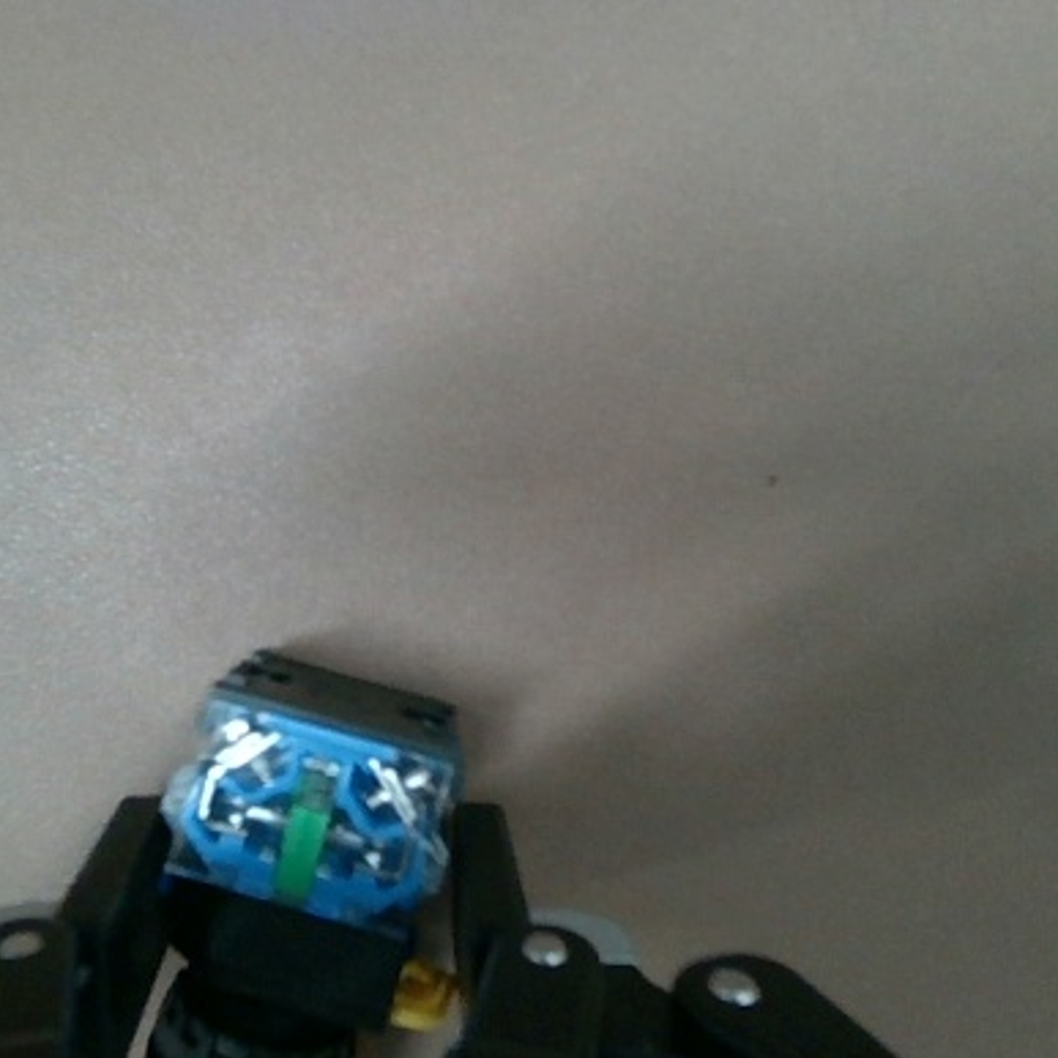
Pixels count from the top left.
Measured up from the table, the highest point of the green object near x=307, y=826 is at 3 cm.
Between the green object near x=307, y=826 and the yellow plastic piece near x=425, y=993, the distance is 3 cm.
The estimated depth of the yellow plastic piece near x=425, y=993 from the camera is 15 cm.
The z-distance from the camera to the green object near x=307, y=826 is 14 cm.
